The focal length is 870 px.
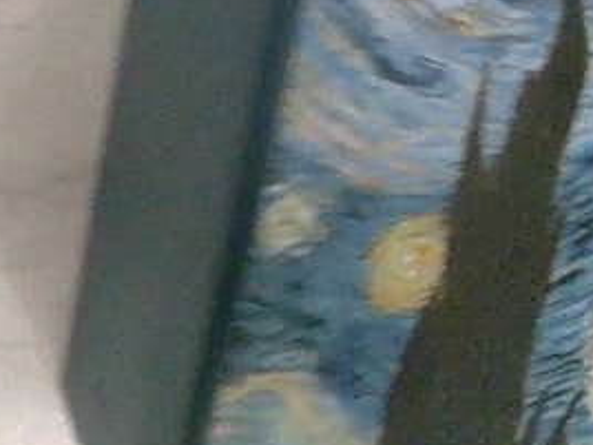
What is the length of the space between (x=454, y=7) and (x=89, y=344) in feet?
0.342

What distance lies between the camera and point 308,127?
0.087 m

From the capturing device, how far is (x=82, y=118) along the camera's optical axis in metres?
0.153

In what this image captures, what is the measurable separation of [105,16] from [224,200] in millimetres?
74

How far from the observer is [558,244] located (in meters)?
0.105

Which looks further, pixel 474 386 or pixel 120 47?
pixel 120 47

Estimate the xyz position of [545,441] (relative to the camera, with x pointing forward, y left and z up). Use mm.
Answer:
(115, -31, -27)

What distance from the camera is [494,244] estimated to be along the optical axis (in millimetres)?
101

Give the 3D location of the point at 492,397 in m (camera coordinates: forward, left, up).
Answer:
(0.109, -0.023, -0.021)

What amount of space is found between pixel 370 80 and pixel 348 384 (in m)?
0.034

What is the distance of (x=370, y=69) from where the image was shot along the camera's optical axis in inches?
3.45

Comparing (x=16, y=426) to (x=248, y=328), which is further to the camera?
(x=16, y=426)

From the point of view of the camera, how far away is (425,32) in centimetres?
8.9

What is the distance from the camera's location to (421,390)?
0.104m

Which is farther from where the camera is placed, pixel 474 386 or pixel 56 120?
pixel 56 120

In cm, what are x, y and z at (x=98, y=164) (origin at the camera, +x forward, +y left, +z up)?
(15.7, 3.7, 1.1)

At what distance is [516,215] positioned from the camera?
10.1 centimetres

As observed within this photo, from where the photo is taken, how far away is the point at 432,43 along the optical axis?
9.0cm

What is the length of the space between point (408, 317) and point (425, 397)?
0.011 m
